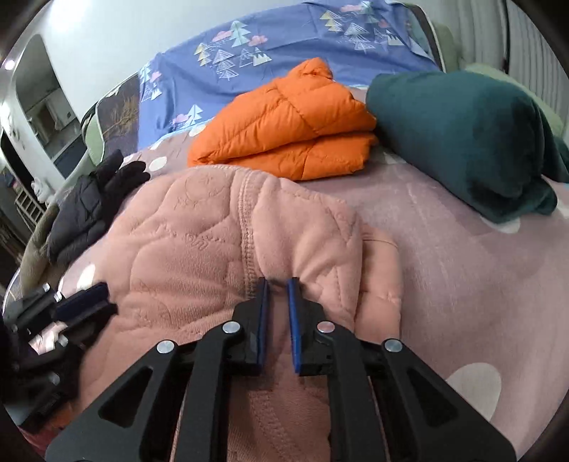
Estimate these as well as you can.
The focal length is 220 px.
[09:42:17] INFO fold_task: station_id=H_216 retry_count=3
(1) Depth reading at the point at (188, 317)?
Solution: 9.6 cm
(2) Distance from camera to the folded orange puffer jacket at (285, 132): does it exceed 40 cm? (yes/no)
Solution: no
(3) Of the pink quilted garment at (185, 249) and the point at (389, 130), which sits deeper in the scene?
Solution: the point at (389, 130)
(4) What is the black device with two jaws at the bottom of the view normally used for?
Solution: gripping and picking up objects
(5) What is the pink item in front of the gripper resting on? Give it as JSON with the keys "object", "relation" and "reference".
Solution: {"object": "pink item", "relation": "on", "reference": "polka-dot bedding"}
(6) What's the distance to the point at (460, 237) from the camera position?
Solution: 14.8 cm
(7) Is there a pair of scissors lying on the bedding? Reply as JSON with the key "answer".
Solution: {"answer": "no"}
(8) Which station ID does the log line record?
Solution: H_216
